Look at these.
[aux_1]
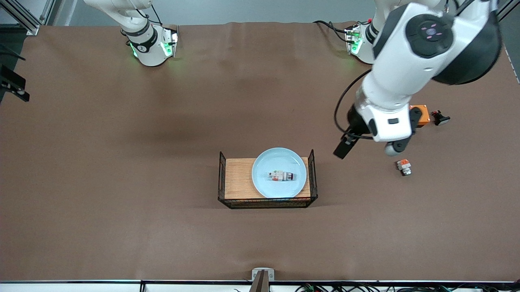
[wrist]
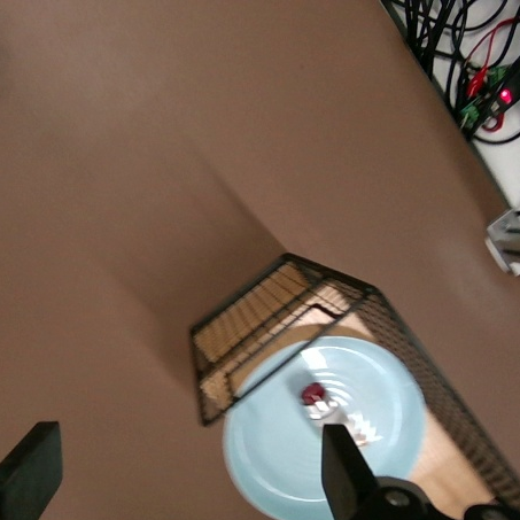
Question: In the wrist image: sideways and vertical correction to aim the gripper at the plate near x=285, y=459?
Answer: 7.2 cm right, 12.8 cm down.

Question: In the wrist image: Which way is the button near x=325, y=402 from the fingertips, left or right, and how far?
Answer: 10.8 cm right.

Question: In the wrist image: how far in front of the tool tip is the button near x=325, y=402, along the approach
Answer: 24.0 cm.

